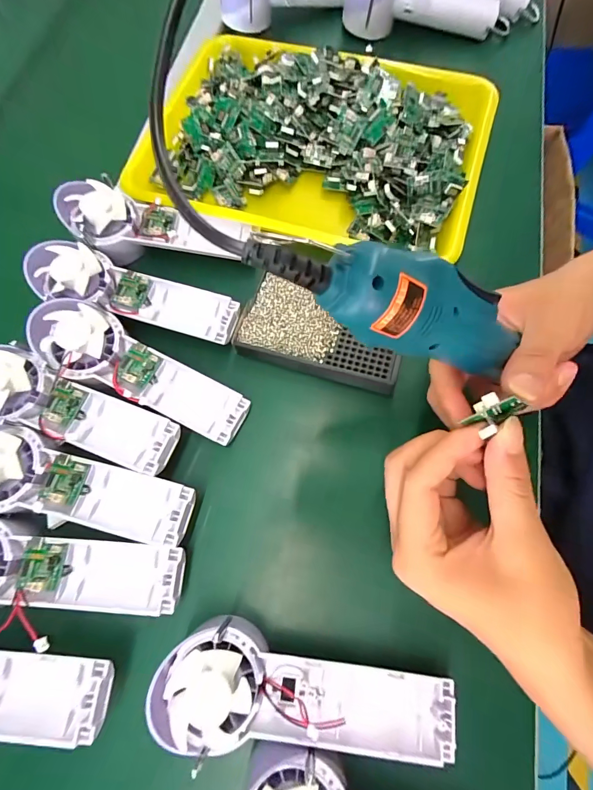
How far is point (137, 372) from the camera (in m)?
0.263
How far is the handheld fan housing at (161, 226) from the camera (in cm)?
34.0
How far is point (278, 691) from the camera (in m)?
0.194
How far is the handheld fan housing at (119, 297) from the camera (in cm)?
30.5
